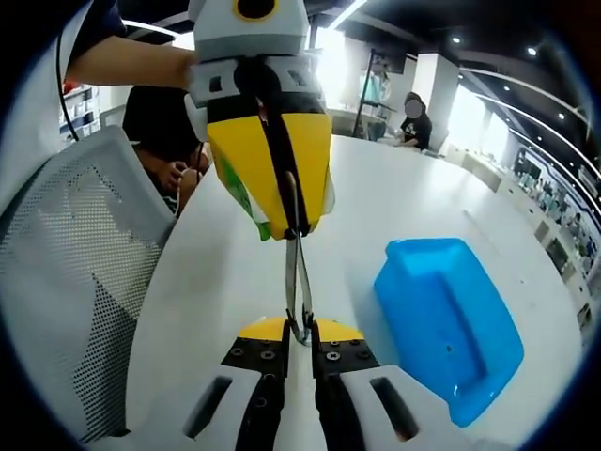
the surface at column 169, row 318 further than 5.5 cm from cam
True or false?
True
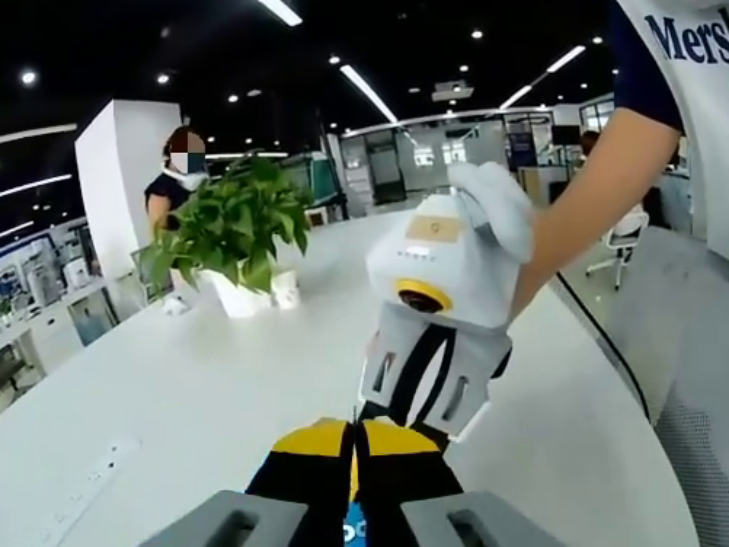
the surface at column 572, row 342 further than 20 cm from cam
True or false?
True
